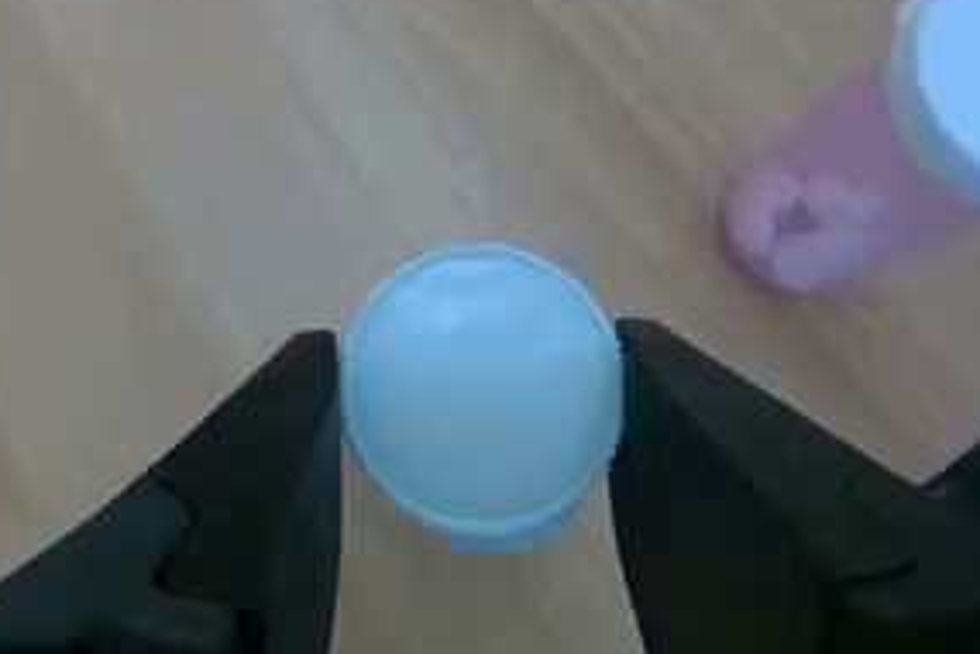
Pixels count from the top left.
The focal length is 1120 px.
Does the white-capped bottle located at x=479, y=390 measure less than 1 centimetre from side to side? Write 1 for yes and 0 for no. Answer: 0
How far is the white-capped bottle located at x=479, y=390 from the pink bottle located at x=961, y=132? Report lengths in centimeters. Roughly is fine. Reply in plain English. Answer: The white-capped bottle located at x=479, y=390 and the pink bottle located at x=961, y=132 sit about 6 centimetres from each other.
